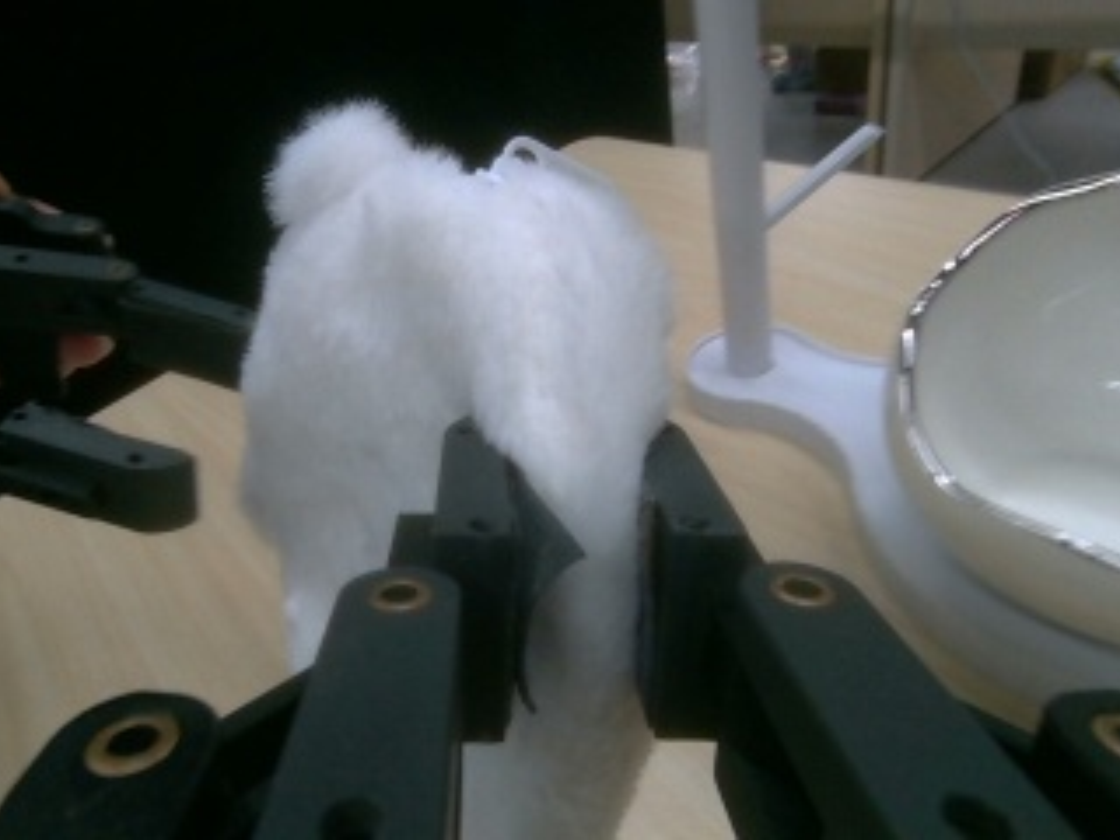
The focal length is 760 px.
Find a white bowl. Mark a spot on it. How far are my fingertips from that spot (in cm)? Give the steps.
Where the fingertips would meet: at (548, 478), depth ≈ 11.2 cm
White bowl: at (1058, 414), depth ≈ 20.0 cm
Forward = object depth − fingertip depth = 20.0 − 11.2 = 8.8 cm
Right of the fingertips ≈ 14.3 cm
Down from the fingertips ≈ -1.0 cm
Distance = √(forward² + right² + down²) = √(8.8² + 14.3² + (-1.0)²) = 16.8 cm
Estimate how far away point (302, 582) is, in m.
0.177
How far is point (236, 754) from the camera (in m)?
0.063
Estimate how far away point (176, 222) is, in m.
0.860
